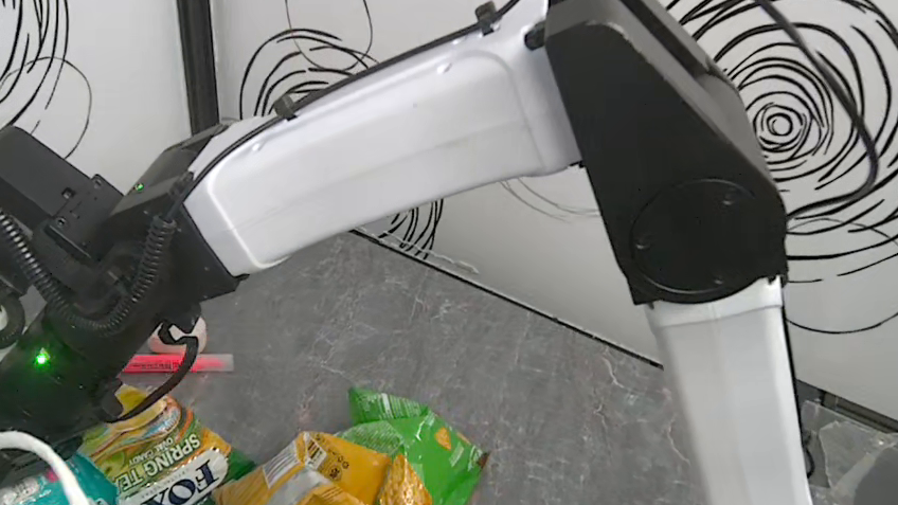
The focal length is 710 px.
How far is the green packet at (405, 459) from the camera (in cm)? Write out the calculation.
Real span ≈ 11.4 cm
Opposite edges: (349, 427), (470, 496)
Span in the image = √((470 - 349)² + (496 - 427)²) = 139 px
Depth = focal length × real span / span in the image = 710 × 11.4 / 139 = 58.2 cm
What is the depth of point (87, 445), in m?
0.547
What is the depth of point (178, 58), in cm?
91.3
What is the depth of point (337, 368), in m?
0.695
